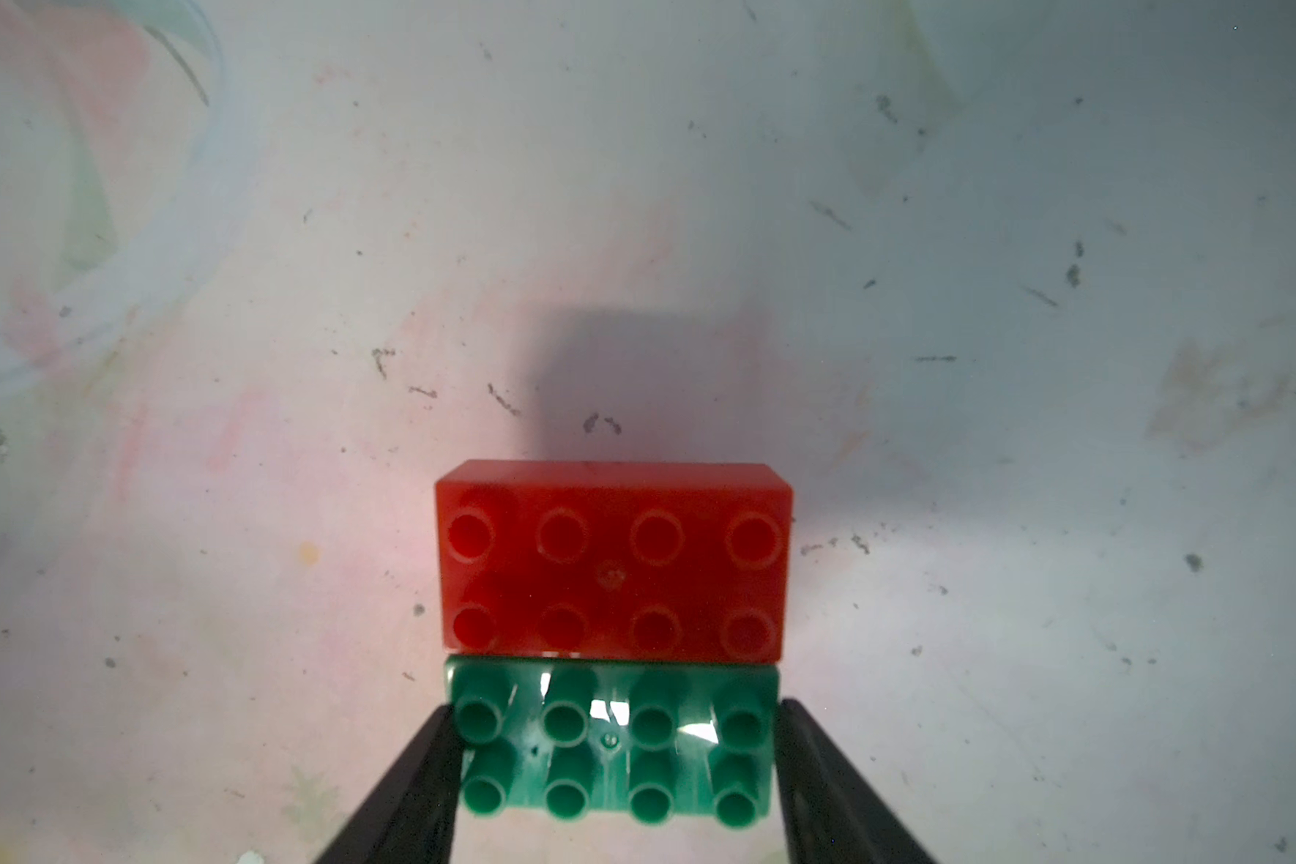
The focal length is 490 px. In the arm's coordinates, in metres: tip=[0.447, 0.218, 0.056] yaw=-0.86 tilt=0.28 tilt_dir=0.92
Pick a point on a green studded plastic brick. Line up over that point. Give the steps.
Green studded plastic brick: at (611, 739)
Where the gripper would land: (608, 722)
Gap right in the image ≈ 0.001 m
Gap up in the image ≈ -0.001 m
Image right, in the arm's axes = (cos(yaw), sin(yaw)) = (cos(-0.86), sin(-0.86)) = (0.652, -0.758)
Image up, in the arm's axes = (-sin(yaw), cos(yaw)) = (0.758, 0.652)
Move = gap right × image right + gap up × image up = 0.001 × (0.652, -0.758) + (-0.001) × (0.758, 0.652) = (0.000, -0.001) m
Target = tip + move = (0.447, 0.218) + (0.000, -0.001) = (0.447, 0.217) m
Length of the move = √(0.000² + (-0.001)²) = 0.001 m
Lined up before the move (within 0.02 m)? 0.001 < 0.02, so yes
